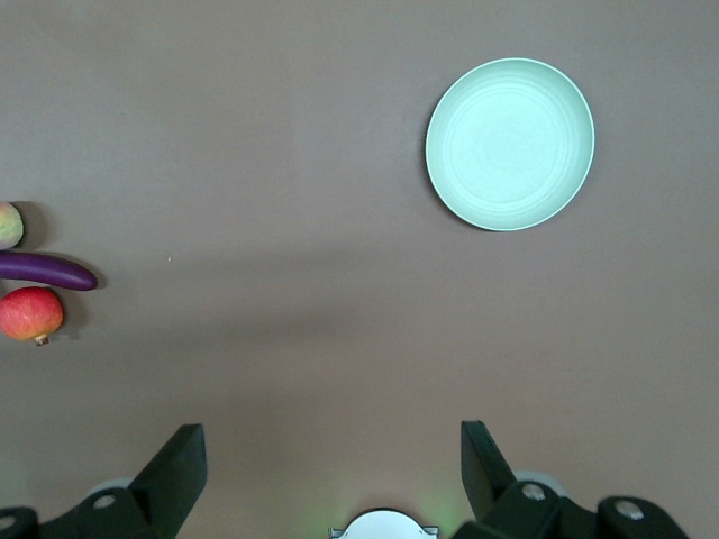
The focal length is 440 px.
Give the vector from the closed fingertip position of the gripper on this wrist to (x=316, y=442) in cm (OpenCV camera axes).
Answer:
(-6.3, 21.8, 53.6)

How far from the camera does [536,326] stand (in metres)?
0.647

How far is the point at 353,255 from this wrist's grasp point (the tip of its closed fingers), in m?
0.479

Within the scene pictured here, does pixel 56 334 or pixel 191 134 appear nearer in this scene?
pixel 191 134

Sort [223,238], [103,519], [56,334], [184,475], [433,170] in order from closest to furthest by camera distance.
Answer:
[103,519] → [184,475] → [433,170] → [223,238] → [56,334]

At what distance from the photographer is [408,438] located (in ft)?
2.268

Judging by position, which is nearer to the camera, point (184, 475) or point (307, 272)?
point (184, 475)

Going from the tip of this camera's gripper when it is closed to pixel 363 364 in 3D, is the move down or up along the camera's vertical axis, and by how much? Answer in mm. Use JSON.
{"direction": "down", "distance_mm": 83}

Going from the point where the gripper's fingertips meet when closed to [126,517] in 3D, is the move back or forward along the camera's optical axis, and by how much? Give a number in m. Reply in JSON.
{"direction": "back", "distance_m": 0.067}

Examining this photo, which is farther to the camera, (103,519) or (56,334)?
(56,334)

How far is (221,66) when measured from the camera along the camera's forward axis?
591mm

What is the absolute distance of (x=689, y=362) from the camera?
64.8cm

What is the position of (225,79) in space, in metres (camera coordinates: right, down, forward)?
(-0.188, -0.264, 0.594)

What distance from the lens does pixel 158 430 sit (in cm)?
70.6

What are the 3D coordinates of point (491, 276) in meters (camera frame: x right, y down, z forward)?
(0.189, 0.008, 0.634)

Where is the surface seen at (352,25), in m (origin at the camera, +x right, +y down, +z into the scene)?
(-0.013, -0.327, 0.574)

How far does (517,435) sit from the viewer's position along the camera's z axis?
68.3 centimetres

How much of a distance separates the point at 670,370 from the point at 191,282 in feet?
2.413

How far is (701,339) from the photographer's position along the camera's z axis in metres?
0.641

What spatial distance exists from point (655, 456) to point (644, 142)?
19.12 inches

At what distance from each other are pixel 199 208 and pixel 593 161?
561mm

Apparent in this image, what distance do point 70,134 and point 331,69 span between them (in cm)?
38.7

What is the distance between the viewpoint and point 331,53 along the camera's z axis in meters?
0.582

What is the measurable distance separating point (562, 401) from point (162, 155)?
2.301 feet

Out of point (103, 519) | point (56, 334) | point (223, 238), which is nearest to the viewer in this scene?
point (103, 519)

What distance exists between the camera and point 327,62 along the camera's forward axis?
584mm

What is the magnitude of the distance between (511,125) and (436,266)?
219 millimetres
